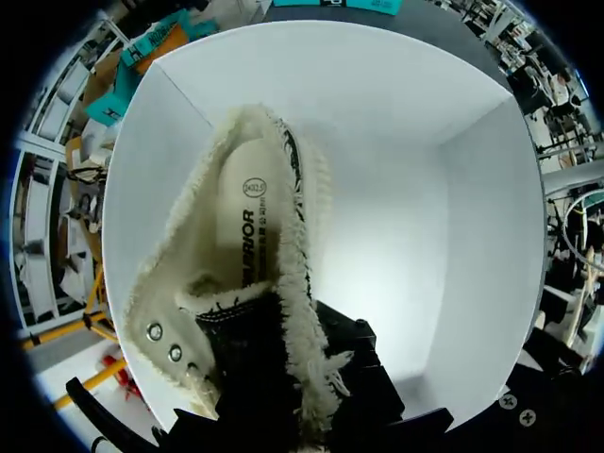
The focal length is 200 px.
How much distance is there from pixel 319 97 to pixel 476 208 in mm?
256

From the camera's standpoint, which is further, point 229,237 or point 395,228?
point 395,228

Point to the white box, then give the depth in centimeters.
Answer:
(392, 236), 20.5 centimeters

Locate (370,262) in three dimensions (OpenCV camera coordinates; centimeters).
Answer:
(6.7, 3.3, 20.5)

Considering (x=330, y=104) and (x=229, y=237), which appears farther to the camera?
(x=330, y=104)

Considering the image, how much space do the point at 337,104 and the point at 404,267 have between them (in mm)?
208

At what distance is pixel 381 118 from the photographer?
0.205m

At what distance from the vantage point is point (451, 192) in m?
0.205

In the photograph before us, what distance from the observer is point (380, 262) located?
205 mm

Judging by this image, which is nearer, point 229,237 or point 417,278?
point 229,237

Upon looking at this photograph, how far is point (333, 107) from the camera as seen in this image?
0.673 ft

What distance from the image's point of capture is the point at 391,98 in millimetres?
187

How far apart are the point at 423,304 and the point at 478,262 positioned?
10.9cm

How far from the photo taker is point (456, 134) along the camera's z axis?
0.206 m

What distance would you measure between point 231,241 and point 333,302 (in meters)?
0.141

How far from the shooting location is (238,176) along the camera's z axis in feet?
0.334

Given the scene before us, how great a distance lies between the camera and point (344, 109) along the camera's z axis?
0.205m

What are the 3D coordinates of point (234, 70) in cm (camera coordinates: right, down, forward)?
(-8.0, -17.7, 15.4)

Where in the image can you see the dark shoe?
(235,283)
